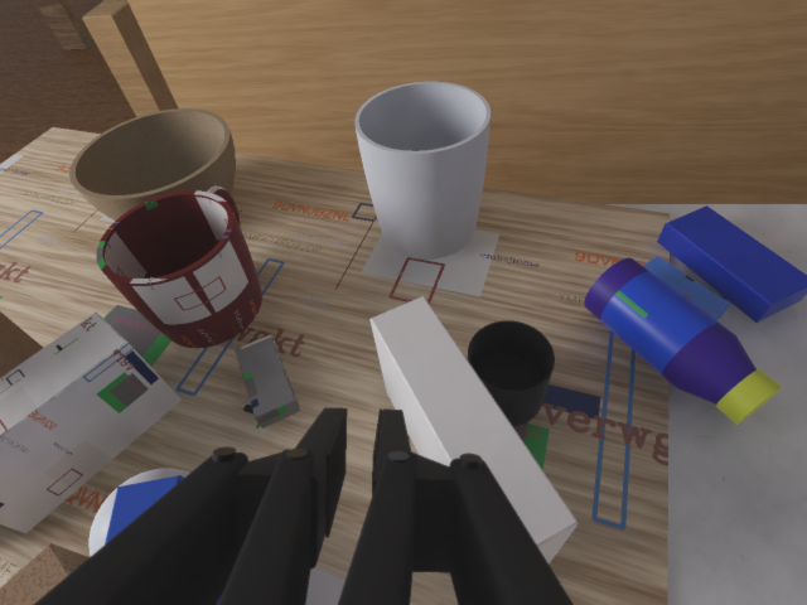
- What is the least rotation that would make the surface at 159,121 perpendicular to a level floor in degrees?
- ~6°.
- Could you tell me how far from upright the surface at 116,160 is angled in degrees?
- ~16°.
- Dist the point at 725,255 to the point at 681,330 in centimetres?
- ~10 cm.
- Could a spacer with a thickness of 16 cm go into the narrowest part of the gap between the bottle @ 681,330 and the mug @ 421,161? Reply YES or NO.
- NO.
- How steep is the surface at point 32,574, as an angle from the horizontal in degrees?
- ~0°.
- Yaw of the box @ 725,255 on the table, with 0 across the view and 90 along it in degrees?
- ~65°.
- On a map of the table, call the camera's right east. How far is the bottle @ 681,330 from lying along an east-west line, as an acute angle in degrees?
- ~59°.
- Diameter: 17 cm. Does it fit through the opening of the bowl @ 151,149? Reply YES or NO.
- NO.
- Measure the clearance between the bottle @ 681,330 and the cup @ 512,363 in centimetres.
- ~5 cm.
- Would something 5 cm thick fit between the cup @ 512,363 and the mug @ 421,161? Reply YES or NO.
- YES.
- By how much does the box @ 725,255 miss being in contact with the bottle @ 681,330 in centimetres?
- ~5 cm.
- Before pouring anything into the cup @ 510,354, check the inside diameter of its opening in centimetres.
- ~5 cm.
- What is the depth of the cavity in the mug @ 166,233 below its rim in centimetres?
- ~7 cm.
